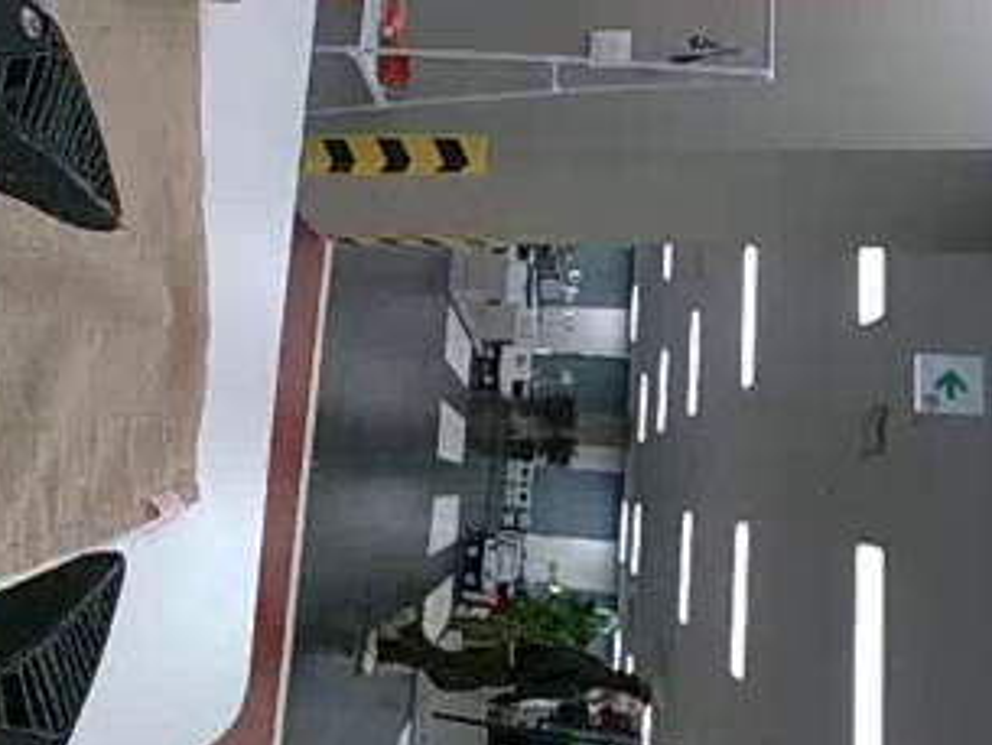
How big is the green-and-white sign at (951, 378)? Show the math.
Physical span ≈ 22.5 cm
Opposite edges: (951, 356), (951, 414)
Apparent span = 414 − 356 = 58 px
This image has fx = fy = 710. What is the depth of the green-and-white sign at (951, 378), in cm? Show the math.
Distance from the camera = focal length × physical span / apparent span = 710 × 22.5 / 58 = 275.4 cm
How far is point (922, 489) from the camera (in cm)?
315.2
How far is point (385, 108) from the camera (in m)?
2.275
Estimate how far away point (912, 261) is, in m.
3.369
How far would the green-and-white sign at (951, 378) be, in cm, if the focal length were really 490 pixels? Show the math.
Distance from the camera = focal length × physical span / apparent span = 490 × 22.5 / 58 = 190.1 cm
